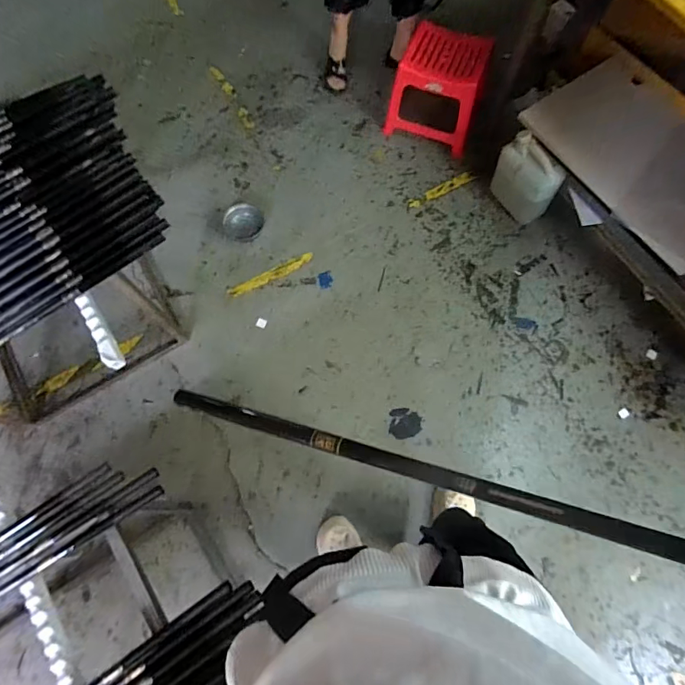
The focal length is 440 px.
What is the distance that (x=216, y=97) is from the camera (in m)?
1.659

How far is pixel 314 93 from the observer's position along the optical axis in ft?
5.520

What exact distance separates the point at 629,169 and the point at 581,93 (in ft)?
1.017

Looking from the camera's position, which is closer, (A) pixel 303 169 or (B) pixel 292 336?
(B) pixel 292 336

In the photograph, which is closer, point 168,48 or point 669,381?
point 669,381

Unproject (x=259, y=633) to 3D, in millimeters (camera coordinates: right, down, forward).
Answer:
(-76, 266, 405)

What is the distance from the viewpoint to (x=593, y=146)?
129.7cm

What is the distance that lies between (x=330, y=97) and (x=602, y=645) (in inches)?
74.68

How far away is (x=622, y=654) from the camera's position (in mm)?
1079

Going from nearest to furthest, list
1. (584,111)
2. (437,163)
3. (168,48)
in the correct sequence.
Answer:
(584,111) → (437,163) → (168,48)

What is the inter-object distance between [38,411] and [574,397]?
1.596m

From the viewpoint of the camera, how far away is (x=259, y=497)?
1.233 m

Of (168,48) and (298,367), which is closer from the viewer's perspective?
(298,367)

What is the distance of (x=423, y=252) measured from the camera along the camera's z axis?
1.472 m

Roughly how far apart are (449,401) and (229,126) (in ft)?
4.076

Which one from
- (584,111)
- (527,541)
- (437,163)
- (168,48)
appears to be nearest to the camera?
(527,541)

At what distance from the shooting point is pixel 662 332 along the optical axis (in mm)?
1304

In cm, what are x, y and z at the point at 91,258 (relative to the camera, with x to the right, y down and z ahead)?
(-49.1, -16.3, 86.6)

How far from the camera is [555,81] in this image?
1393 millimetres

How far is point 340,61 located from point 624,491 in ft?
5.524

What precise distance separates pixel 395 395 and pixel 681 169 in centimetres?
95.9

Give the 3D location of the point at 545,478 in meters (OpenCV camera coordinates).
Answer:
(0.560, 0.374, 1.223)

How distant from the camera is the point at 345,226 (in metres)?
1.511
